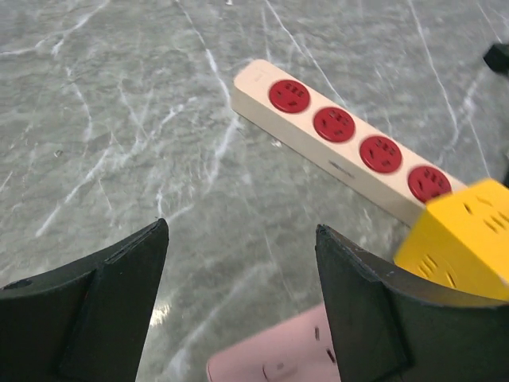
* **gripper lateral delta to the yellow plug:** 12 centimeters right
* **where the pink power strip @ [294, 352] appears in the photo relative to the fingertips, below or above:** below
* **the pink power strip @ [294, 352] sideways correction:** 3 centimeters right
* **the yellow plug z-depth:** 17 centimeters
